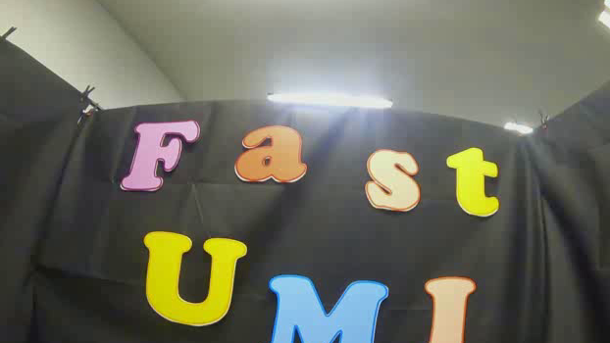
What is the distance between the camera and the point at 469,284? Approx. 32.4 in
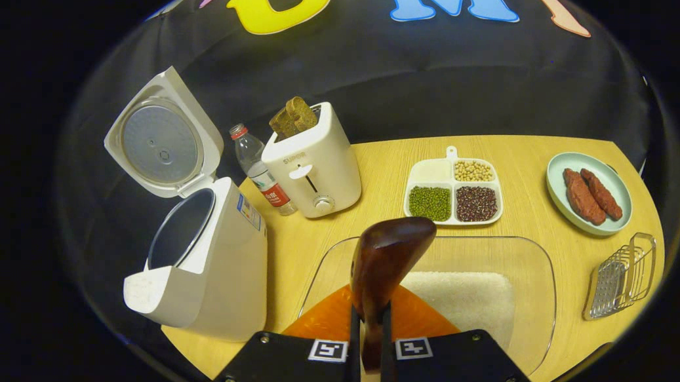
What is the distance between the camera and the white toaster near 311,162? Approx. 11.3 in
